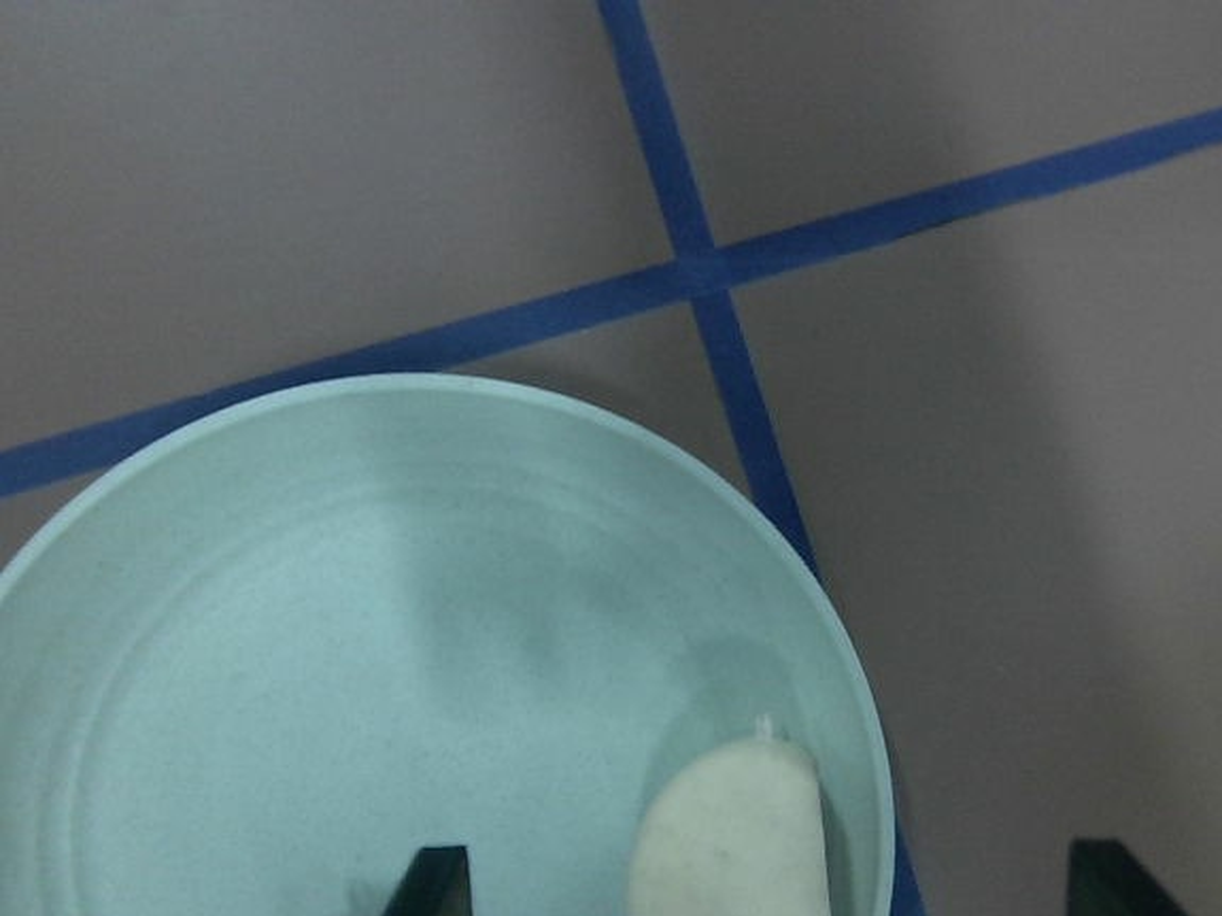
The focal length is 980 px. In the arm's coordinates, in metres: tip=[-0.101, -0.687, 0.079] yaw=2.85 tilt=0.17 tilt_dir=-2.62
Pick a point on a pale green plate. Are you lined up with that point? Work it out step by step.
Pale green plate: pixel (362, 621)
Where the gripper would land: (725, 803)
Error right in the image ~ -0.077 m
Error up in the image ~ 0.035 m
Image right, in the arm's axes = (cos(yaw), sin(yaw)) = (cos(2.85), sin(2.85)) = (-0.958, 0.287)
Image up, in the arm's axes = (-sin(yaw), cos(yaw)) = (-0.287, -0.958)
Move = error right * image right + error up * image up = -0.077 * (-0.958, 0.287) + 0.035 * (-0.287, -0.958) = (0.064, -0.056) m
New position = tip + move = (-0.101, -0.687) + (0.064, -0.056) = (-0.037, -0.743) m
Length of the move = sqrt(0.064**2 + (-0.056)**2) = 0.085 m
Lined up (within 0.02 m)? 0.085 >= 0.02, so no
